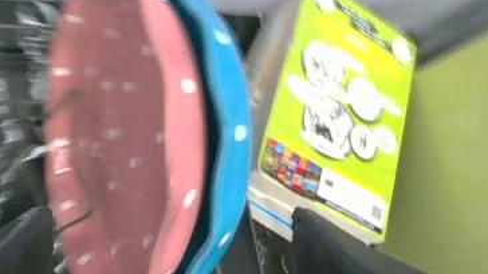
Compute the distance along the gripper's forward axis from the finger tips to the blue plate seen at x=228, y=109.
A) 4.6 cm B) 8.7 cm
B

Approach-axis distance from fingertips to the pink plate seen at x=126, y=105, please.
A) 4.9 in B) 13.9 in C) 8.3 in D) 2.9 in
A

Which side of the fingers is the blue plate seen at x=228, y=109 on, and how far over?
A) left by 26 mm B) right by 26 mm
B

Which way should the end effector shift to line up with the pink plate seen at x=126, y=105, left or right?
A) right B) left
B

